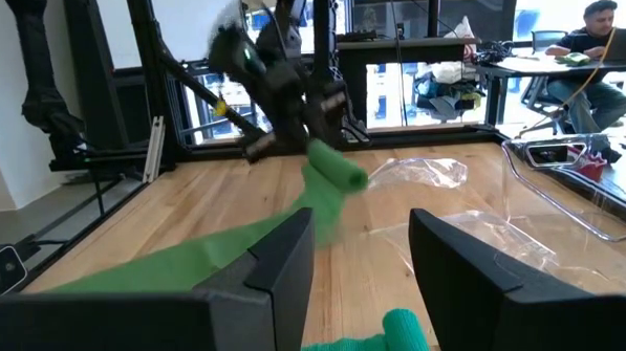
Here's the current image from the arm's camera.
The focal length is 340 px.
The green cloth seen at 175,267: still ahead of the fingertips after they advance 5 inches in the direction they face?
Yes.
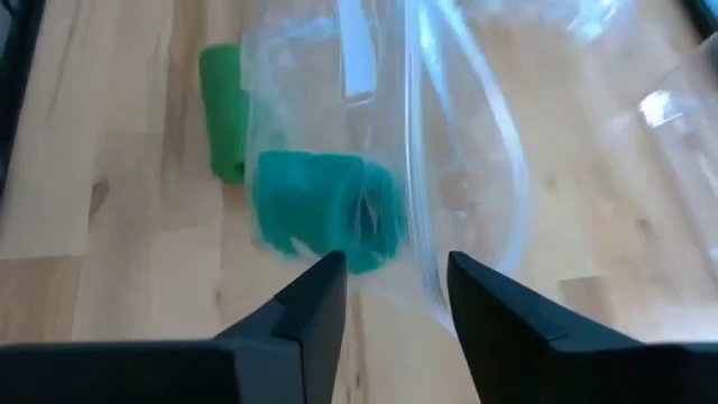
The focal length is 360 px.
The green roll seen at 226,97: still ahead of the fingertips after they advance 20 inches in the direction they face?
No.
